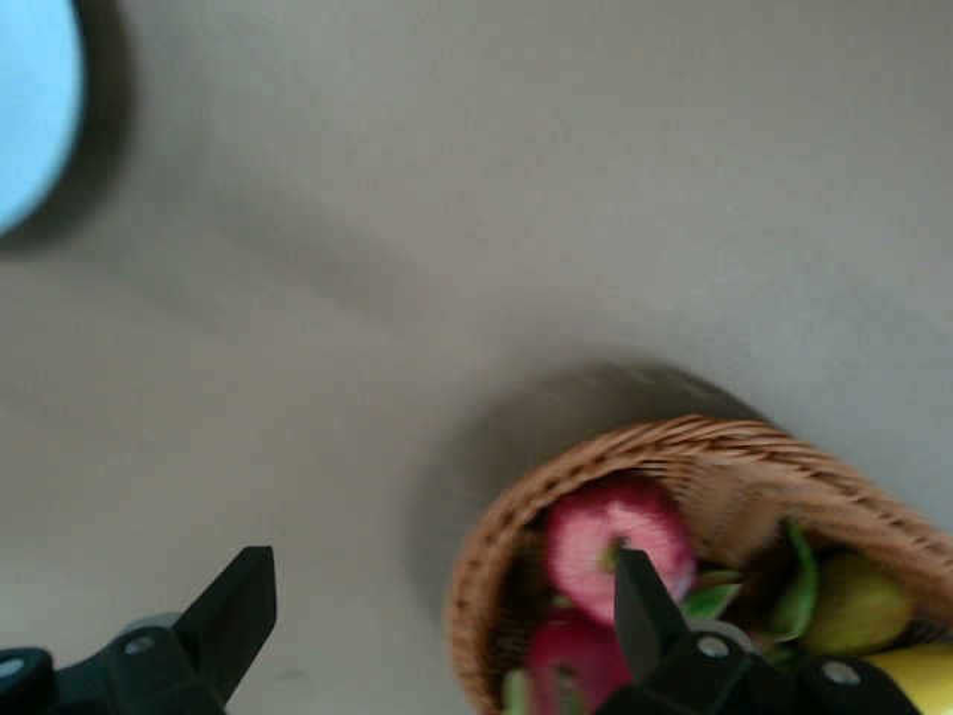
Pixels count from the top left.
How far is the light blue plate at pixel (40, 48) from my fingertips (inches)? Tell me briefly.
Approximately 12.3 inches.
